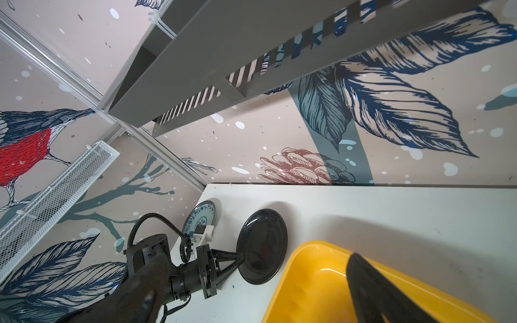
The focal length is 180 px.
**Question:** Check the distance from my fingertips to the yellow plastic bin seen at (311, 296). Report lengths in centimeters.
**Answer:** 29.5

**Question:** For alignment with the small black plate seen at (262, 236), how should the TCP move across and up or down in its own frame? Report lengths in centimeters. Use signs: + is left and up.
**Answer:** [-1.2, -26.7]

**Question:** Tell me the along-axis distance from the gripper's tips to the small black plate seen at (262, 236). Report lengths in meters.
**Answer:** 0.257

